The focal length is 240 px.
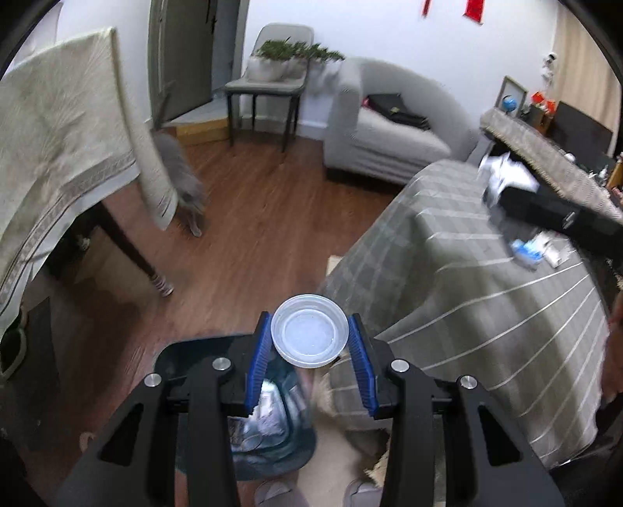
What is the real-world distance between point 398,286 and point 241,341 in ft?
0.626

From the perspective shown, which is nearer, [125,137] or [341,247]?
[125,137]

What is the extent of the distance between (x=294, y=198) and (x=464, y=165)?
795 mm

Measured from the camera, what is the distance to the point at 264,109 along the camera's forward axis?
143.8 centimetres

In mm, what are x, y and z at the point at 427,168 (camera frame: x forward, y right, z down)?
(278, 158, -121)

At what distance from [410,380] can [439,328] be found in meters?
0.103

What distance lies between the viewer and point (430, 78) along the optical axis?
1.080 metres

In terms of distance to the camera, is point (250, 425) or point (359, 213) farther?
point (359, 213)

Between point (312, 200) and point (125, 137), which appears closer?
point (125, 137)

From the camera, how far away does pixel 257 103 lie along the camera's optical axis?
1.405 meters

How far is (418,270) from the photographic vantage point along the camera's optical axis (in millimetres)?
196

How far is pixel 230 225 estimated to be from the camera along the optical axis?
0.887m

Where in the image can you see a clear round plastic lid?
[309, 331]

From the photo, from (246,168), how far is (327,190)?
44.7cm

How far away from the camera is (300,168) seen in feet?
4.057

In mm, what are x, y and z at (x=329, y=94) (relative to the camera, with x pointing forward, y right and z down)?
(1314, 133, -1079)

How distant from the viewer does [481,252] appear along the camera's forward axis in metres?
0.183

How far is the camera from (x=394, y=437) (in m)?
0.051
